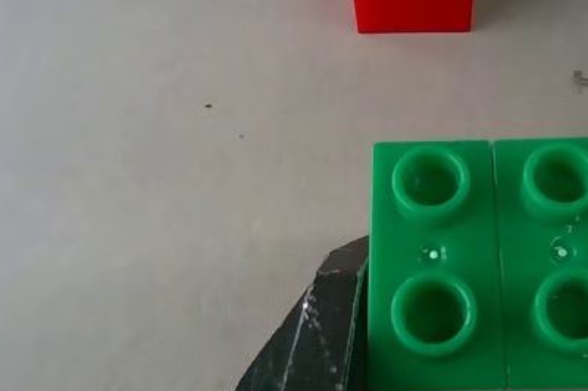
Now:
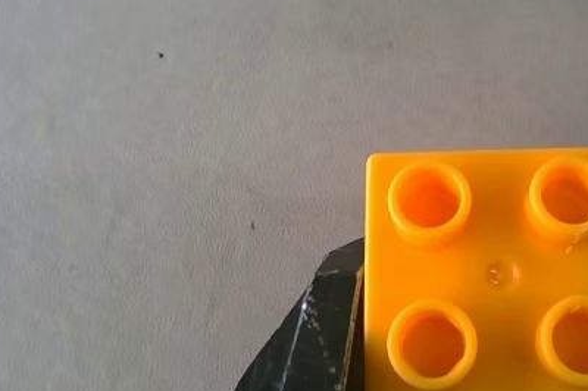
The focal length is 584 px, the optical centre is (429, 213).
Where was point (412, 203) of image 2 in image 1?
moved
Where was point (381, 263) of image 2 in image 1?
moved
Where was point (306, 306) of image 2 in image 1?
on the gripper
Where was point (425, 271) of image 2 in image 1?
moved
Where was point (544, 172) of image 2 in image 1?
moved
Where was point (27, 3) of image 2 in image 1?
out of view
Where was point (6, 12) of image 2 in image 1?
out of view
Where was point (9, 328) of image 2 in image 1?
out of view
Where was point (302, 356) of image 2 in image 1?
on the gripper
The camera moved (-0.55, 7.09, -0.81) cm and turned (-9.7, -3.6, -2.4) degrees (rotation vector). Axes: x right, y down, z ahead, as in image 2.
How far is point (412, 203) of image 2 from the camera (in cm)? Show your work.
Same point in image 1: it moved, so can't triangulate
Estimated depth ≈ 7.6 cm
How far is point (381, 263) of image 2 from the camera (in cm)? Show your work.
Same point in image 1: it moved, so can't triangulate
Estimated depth ≈ 7.4 cm
